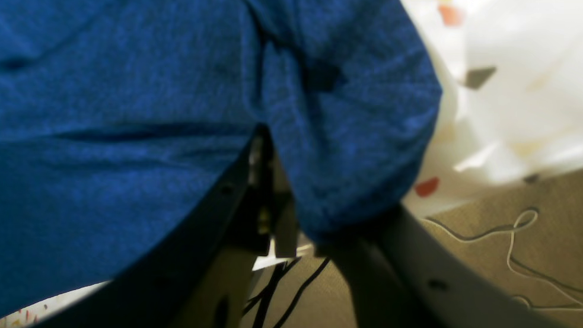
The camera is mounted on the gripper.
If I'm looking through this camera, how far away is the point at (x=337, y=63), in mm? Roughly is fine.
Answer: 94 mm
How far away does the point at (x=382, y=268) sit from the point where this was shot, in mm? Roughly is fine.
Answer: 65 mm
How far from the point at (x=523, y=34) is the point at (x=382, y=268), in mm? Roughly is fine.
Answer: 72 mm
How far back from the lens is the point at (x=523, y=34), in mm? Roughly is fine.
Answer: 83 mm
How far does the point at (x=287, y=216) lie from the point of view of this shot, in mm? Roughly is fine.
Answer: 99 mm
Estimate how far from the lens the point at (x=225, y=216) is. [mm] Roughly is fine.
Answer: 76 mm
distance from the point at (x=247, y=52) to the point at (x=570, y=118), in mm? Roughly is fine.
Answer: 93 mm
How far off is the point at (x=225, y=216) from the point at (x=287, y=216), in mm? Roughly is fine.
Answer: 28 mm
